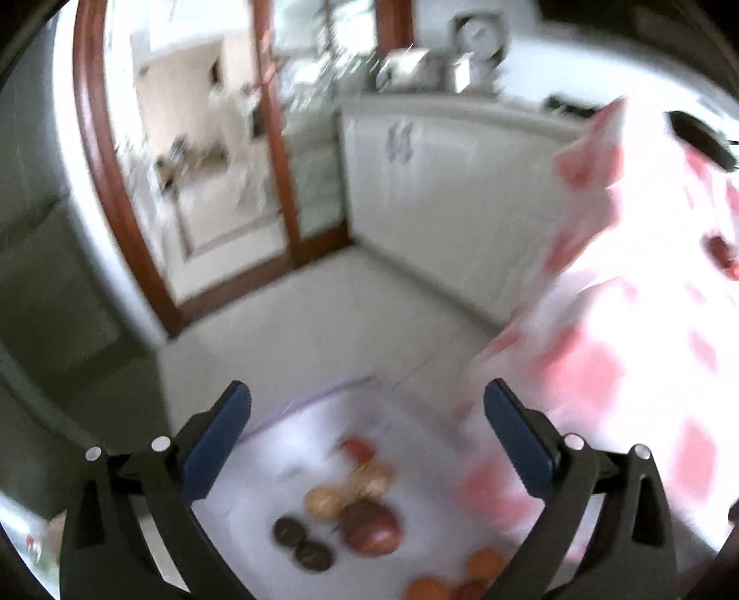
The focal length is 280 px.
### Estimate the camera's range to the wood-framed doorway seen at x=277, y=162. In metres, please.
It's roughly 1.14 m from the lens.

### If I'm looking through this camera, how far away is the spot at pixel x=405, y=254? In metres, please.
1.19 m.

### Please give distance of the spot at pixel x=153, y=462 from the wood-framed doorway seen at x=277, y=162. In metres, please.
About 1.34 m, straight-line.

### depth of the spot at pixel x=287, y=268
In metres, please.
Estimated at 1.43 m.

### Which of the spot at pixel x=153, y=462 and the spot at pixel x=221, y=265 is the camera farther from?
I think the spot at pixel x=221, y=265.

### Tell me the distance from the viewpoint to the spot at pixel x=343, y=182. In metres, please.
Depth: 1.35 m.

